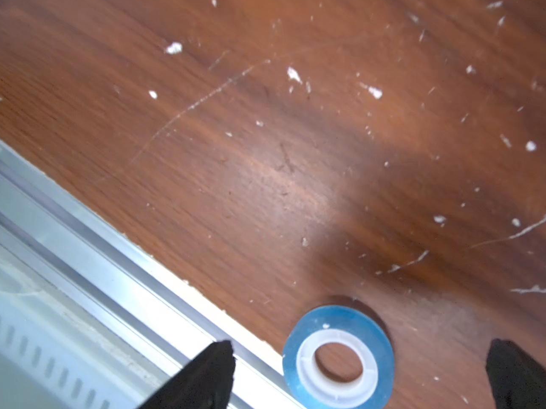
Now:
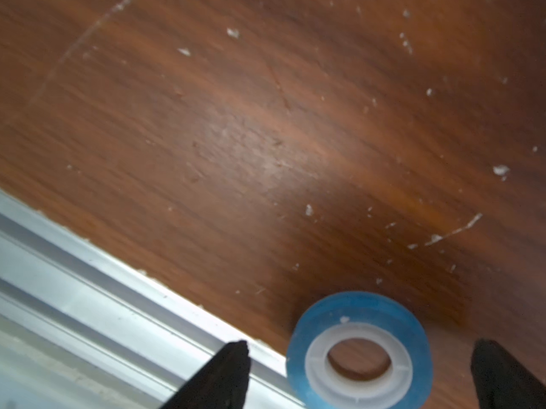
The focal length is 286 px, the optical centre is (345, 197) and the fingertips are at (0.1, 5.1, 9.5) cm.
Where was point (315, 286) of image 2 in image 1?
[307, 299]
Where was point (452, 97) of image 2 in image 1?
[402, 168]
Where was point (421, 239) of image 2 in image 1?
[385, 268]
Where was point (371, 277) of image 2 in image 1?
[349, 295]
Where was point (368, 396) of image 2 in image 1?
[344, 395]
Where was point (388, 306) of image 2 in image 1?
[361, 319]
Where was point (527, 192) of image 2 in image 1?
[461, 236]
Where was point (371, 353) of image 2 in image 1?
[347, 357]
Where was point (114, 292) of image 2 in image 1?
[164, 297]
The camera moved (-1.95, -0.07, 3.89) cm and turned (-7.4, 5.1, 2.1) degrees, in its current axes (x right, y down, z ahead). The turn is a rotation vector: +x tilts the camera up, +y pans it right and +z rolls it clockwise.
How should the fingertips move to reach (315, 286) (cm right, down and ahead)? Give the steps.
Match in image 1: (307, 299)
Lens distortion: small
Corrected for the turn = (307, 299) rotated by (7.4, -5.1, -2.1) degrees = (286, 262)
Parallax in x = 286 - 315 = -29 px
Pixels from centre = 286 - 345 = -59 px
Depth = (focal length × move right - pixels from centre × move ahead) / parallax = (286 × (-1.95) - (-59) × 3.89) / (-29) = (-557.7 - (-229.51)) / (-29) = -328.19 / (-29) = 11.3 cm
Right of the camera ≈ -1.2 cm
Down from the camera ≈ 3.3 cm
From the fingertips = (right, down, depth) - fingertips = (-1.2, 3.3, 11.3) - (0.1, 5.1, 9.5) = (-1.3, -1.8, 1.8) cm
Between the fingers? no
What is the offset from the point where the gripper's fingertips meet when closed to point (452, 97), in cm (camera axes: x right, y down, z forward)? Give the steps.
Match in image 1: (402, 168)
Lens distortion: small
Corrected for the turn = (402, 168) rotated by (7.4, -5.1, -2.1) degrees = (375, 129)
Parallax in x = 375 - 452 = -77 px
Pixels from centre = 375 - 345 = 30 px
Depth = (focal length × move right - pixels from centre × move ahead) / parallax = (286 × (-1.95) - 30 × 3.89) / (-77) = (-557.7 - 116.7) / (-77) = -674.4 / (-77) = 8.8 cm
Right of the camera ≈ 3.3 cm
Down from the camera ≈ -2.8 cm
From the fingertips = (right, down, depth) - fingertips = (3.3, -2.8, 8.8) - (0.1, 5.1, 9.5) = (3.2, -7.9, -0.7) cm
Between the fingers? no
